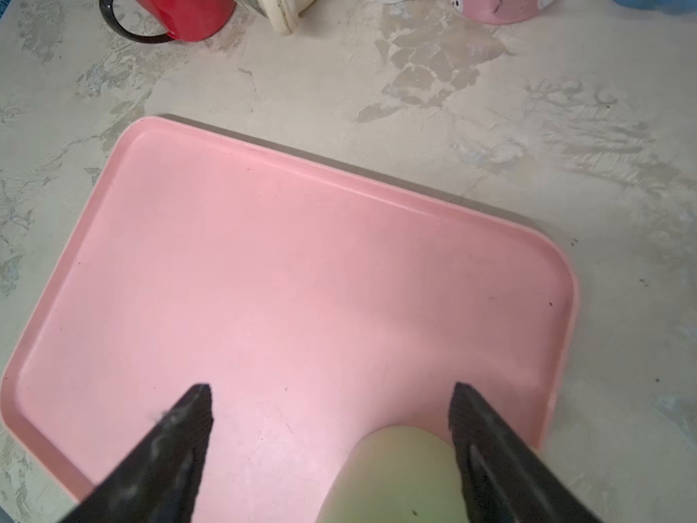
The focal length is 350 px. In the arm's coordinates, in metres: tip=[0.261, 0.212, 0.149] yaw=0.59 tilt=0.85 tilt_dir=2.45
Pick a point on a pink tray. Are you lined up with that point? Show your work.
Pink tray: at (260, 273)
Going straight down, the gripper lands at: (392, 372)
Error right in the picture ≈ -0.093 m
Error up in the picture ≈ 0.062 m
Picture right, in the arm's axes = (cos(yaw), sin(yaw)) = (cos(0.59), sin(0.59)) = (0.831, 0.556)
Picture up, in the arm's axes = (-sin(yaw), cos(yaw)) = (-0.556, 0.831)
Move = error right × picture right + error up × picture up = -0.093 × (0.831, 0.556) + 0.062 × (-0.556, 0.831) = (-0.112, 0.000) m
Goal = tip + move = (0.261, 0.212) + (-0.112, 0.000) = (0.149, 0.212) m
Length of the move = √((-0.112)² + 0.000²) = 0.112 m
Lined up (within 0.02 m)? 0.112 ≥ 0.02, so no
